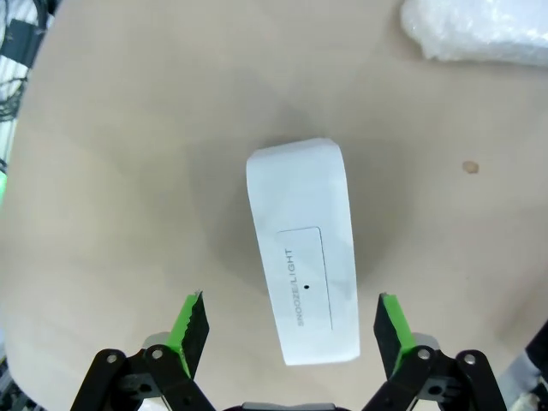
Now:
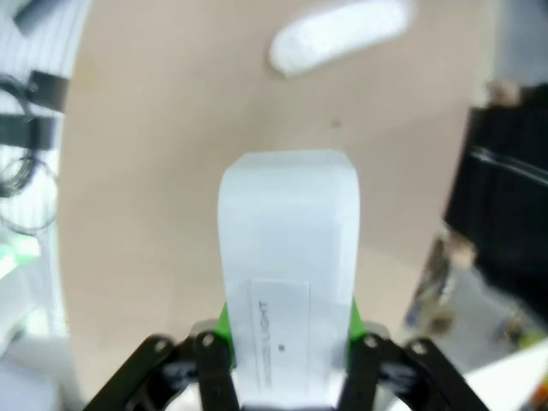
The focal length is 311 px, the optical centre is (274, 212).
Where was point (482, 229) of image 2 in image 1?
out of view
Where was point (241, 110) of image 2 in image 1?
[327, 85]
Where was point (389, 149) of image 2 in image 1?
[521, 231]
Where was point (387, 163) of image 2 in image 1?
[511, 250]
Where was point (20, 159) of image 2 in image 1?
[20, 79]
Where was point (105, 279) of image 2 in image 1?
[50, 276]
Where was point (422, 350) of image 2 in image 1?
on the gripper
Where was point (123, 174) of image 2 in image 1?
[100, 135]
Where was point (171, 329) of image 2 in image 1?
hidden
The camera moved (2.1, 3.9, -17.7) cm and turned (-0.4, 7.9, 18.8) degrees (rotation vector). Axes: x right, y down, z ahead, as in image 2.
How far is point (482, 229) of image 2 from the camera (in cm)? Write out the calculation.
Match in image 1: out of view, so can't triangulate
Depth ≈ 51.3 cm
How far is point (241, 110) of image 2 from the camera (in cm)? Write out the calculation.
Match in image 1: (327, 85)
Lens distortion: too large to triangulate
Depth ≈ 36.9 cm
